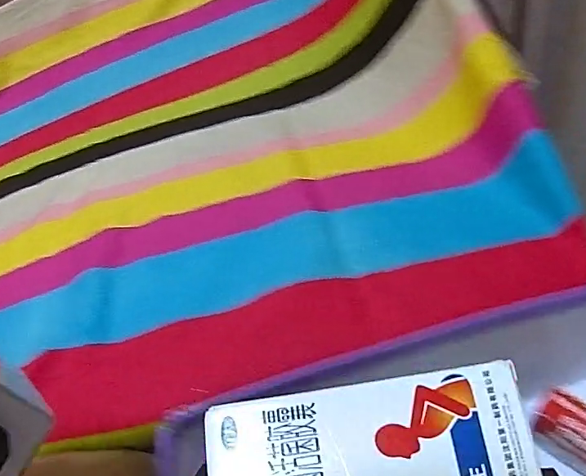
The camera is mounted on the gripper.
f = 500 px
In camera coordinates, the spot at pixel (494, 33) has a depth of 343 millimetres.
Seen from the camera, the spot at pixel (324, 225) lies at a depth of 329 millimetres.
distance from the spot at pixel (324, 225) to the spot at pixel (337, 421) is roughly 239 millimetres
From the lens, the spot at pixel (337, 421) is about 95 millimetres away.
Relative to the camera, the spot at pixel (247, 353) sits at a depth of 258 millimetres.
